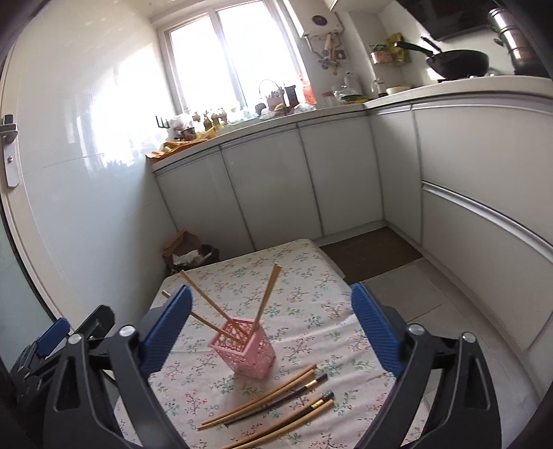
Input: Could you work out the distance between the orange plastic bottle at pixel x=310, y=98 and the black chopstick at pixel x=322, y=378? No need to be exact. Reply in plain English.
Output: From the orange plastic bottle at pixel x=310, y=98 to the black chopstick at pixel x=322, y=378 it is 166 cm.
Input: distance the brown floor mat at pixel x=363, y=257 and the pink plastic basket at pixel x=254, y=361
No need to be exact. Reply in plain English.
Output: The distance from the brown floor mat at pixel x=363, y=257 to the pink plastic basket at pixel x=254, y=361 is 91 cm.
